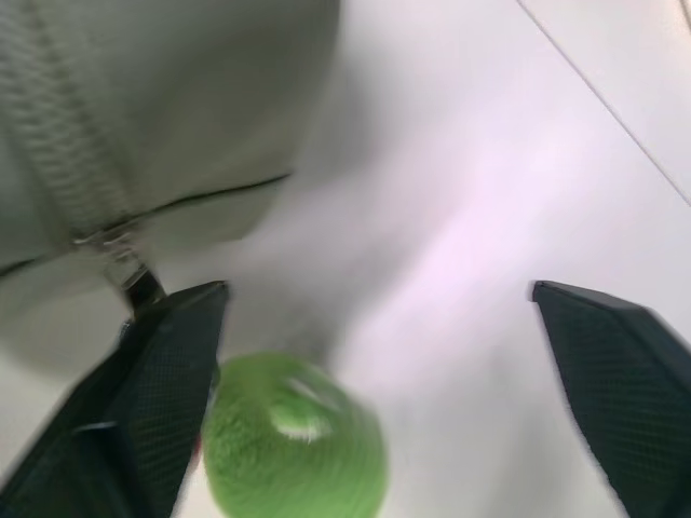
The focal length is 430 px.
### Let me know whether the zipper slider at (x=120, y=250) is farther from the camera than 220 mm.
No.

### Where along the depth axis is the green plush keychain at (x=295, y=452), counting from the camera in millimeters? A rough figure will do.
119 mm.

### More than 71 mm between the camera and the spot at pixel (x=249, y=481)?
Yes.

